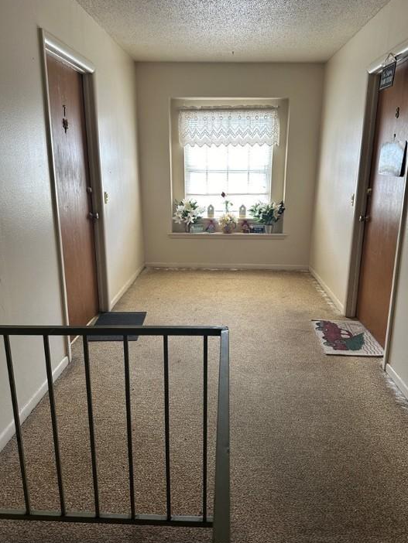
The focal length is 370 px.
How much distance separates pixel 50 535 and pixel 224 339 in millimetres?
1054

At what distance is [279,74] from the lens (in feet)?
14.8

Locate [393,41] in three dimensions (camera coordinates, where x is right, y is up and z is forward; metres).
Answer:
(1.33, 1.61, 2.57)

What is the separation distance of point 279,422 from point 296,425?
88mm

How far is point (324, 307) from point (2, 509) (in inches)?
123

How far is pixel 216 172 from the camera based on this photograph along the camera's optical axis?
5172 millimetres

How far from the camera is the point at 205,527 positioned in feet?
4.79

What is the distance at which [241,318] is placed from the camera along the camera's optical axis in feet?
11.5

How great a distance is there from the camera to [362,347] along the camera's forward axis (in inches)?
114

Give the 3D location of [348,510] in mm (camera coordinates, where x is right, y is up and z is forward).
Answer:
(599, -991, 1544)

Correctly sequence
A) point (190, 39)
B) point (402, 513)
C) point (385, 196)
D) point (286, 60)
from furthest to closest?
point (286, 60) → point (190, 39) → point (385, 196) → point (402, 513)

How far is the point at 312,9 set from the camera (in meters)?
2.82

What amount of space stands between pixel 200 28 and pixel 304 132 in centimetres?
196

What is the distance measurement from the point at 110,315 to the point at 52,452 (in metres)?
1.78

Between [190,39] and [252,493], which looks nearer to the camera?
[252,493]

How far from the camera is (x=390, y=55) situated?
262 centimetres

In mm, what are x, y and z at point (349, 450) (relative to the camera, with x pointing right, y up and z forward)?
(730, -898, 1867)

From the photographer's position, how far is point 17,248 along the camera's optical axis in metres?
2.02

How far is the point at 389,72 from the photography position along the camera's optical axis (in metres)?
2.67

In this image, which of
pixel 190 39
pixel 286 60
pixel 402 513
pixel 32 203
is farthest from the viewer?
pixel 286 60

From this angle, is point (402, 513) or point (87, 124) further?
point (87, 124)

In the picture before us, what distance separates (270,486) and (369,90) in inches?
119

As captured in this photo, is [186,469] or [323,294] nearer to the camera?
[186,469]
